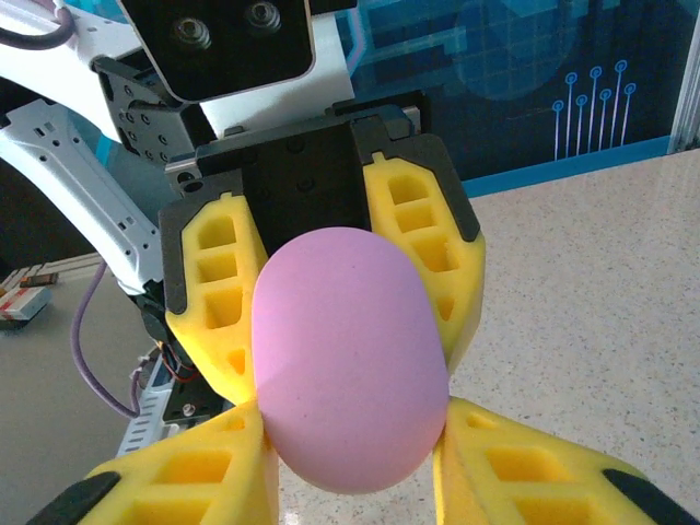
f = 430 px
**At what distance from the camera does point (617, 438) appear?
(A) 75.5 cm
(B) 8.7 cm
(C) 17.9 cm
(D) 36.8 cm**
(D) 36.8 cm

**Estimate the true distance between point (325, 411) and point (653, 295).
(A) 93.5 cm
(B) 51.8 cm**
(B) 51.8 cm

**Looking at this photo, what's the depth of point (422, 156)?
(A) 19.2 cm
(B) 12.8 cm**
(B) 12.8 cm

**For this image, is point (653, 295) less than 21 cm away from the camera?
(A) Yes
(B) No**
(B) No

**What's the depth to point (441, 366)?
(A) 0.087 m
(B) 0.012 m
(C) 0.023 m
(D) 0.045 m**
(A) 0.087 m

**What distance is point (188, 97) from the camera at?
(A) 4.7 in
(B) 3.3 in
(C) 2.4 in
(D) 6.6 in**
(A) 4.7 in

